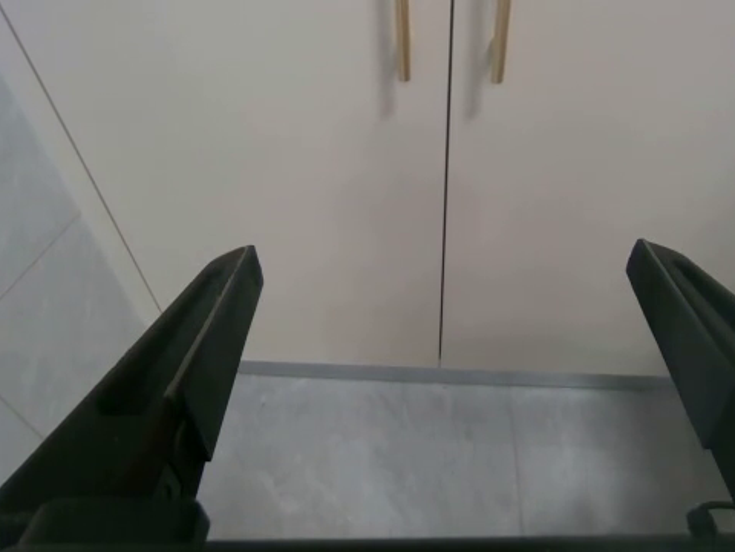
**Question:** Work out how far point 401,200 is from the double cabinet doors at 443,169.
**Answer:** About 58 millimetres apart.

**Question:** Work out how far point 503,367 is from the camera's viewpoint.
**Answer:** About 718 millimetres.

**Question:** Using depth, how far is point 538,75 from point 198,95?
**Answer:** roughly 319 millimetres

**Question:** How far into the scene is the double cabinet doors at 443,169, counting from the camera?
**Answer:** Estimated at 511 millimetres.

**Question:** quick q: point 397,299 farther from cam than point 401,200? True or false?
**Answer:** true

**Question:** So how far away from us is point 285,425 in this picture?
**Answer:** Somewhere near 799 millimetres.

